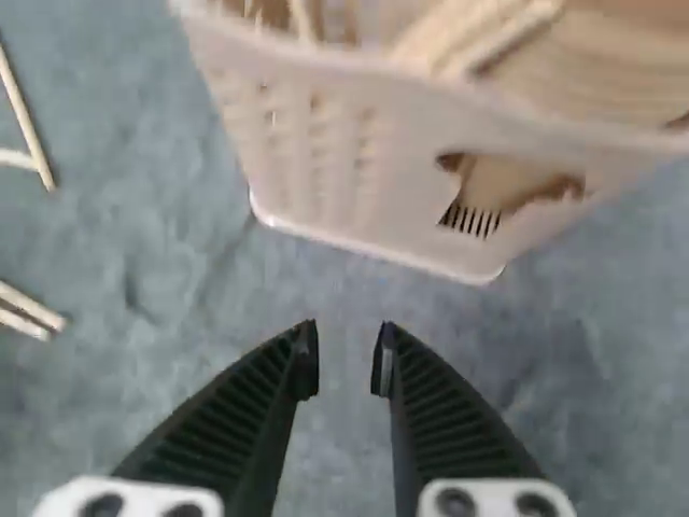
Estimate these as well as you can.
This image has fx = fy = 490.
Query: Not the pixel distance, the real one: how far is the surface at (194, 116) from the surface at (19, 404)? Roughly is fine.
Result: 17 centimetres
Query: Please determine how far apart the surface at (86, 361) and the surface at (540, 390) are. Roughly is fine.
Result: 22 centimetres
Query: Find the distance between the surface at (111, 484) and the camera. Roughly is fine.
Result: 7 centimetres
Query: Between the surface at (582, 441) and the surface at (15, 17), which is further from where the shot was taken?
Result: The surface at (15, 17)
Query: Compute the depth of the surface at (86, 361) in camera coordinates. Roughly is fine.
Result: 24 centimetres
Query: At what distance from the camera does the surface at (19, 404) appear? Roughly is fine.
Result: 23 centimetres
